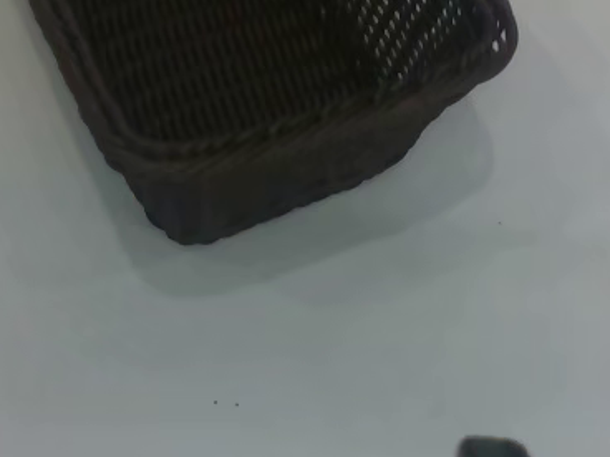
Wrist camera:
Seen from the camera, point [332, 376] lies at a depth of 47cm.
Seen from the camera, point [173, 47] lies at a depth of 56cm.
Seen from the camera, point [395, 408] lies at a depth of 46cm.
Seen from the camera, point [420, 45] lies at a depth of 51cm.
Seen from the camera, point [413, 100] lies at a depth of 44cm.
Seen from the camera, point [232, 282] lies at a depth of 50cm.
